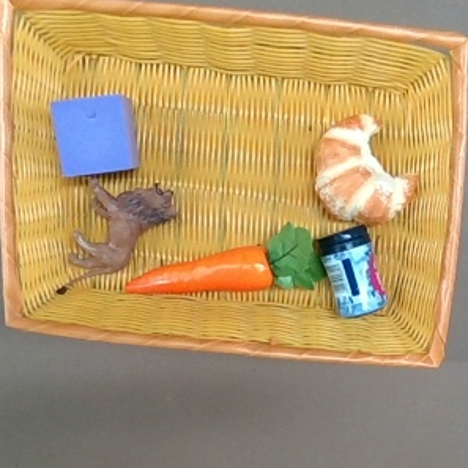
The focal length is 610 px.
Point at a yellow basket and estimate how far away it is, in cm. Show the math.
Location: (237, 92)
Edges: (207, 351), (237, 10)
Apparent size = √((237 - 207)² + (351 - 10)²) = 342 px
Actual size ≈ 28.6 cm
Depth = focal length · actual size / apparent size = 610 · 28.6 / 342 = 51.0 cm
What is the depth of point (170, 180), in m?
0.578
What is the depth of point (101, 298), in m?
0.575
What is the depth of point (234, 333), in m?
0.554
